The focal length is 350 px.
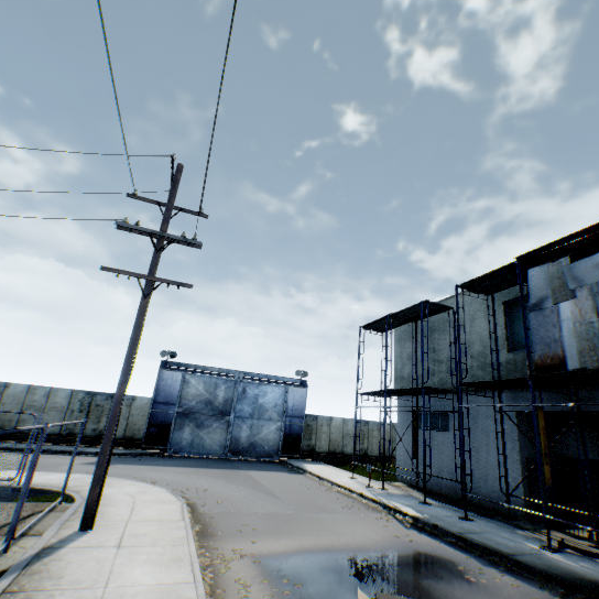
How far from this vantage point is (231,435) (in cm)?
2656

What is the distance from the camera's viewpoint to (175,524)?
892 cm

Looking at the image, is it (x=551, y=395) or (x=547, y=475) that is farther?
(x=551, y=395)

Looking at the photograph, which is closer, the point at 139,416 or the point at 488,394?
the point at 488,394

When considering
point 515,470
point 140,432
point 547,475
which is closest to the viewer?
point 547,475

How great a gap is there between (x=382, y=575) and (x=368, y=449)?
2412 cm

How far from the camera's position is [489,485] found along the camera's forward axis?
14.8 meters

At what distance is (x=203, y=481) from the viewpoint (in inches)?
629

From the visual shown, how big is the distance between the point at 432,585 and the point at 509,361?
34.7 ft

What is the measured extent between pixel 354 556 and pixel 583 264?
33.7 feet

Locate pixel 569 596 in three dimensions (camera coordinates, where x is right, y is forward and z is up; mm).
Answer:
(5607, 7033, -6159)

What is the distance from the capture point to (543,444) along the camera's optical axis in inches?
407

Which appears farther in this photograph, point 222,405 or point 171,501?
point 222,405

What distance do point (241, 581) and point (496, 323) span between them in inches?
539

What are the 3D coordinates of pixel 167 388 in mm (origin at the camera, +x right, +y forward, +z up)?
(-9475, 25926, -6473)

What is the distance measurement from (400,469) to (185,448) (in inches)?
583

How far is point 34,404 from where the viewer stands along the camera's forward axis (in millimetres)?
23237

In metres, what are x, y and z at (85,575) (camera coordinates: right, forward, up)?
(-3.50, 5.91, -4.54)

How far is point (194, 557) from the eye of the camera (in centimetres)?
697

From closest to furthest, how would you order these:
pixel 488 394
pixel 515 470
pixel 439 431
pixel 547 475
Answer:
pixel 547 475, pixel 515 470, pixel 488 394, pixel 439 431

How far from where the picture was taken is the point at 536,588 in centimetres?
729

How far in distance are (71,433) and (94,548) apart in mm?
19979

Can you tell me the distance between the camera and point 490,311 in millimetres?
16405
